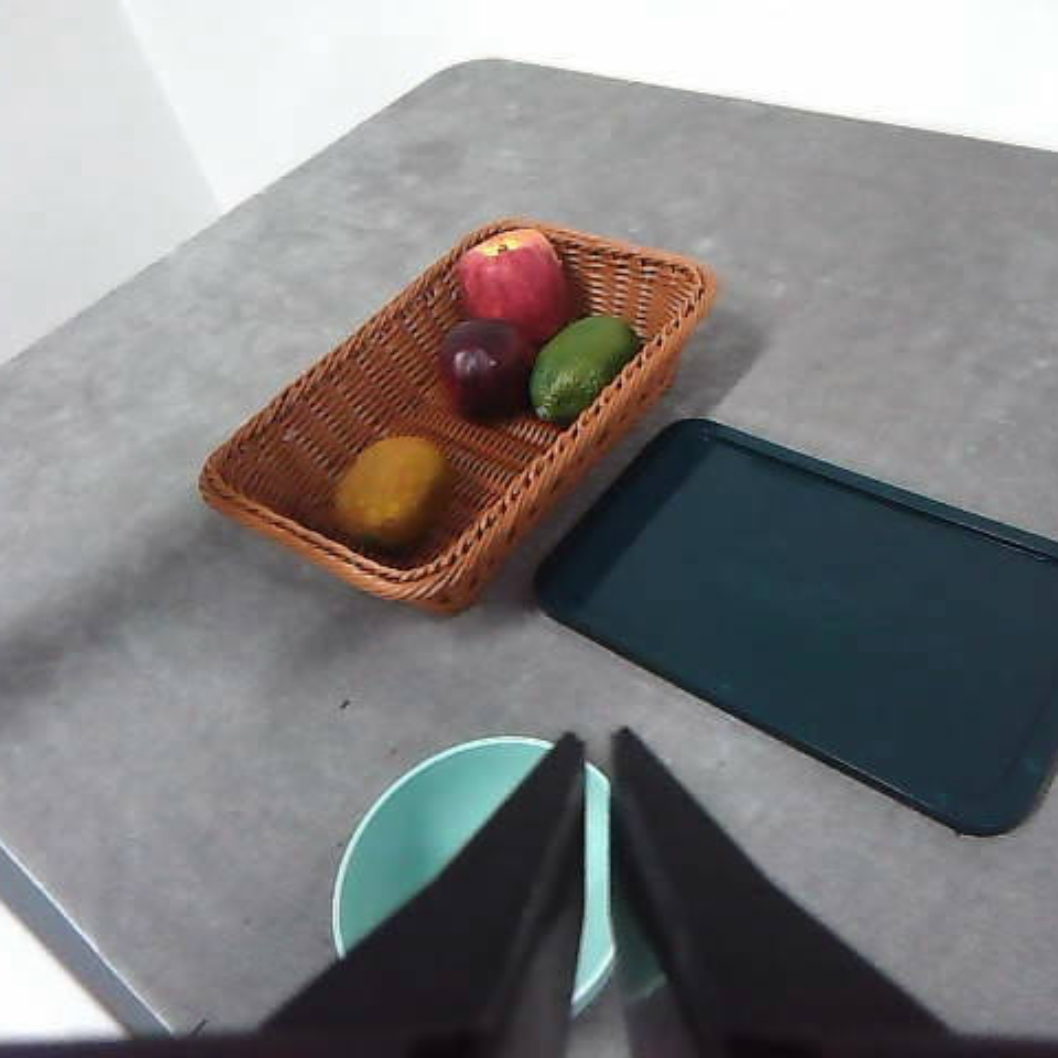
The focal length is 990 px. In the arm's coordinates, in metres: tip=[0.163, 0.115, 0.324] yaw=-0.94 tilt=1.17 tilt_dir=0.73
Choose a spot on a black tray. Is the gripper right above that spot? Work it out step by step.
Black tray: pixel (920, 640)
Spot straight below the gripper: below the image
Error right in the image ≈ 0.098 m
Error up in the image ≈ 0.236 m
Image right, in the arm's axes = (cos(yaw), sin(yaw)) = (cos(-0.94), sin(-0.94)) = (0.590, -0.808)
Image up, in the arm's axes = (-sin(yaw), cos(yaw)) = (0.808, 0.590)
Move = error right × image right + error up × image up = 0.098 × (0.590, -0.808) + 0.236 × (0.808, 0.590) = (0.249, 0.060) m
New position = tip + move = (0.163, 0.115) + (0.249, 0.060) = (0.412, 0.175) m
Length of the move = √(0.249² + 0.060²) = 0.256 m
Lined up (within 0.02 m)? 0.256 ≥ 0.02, so no
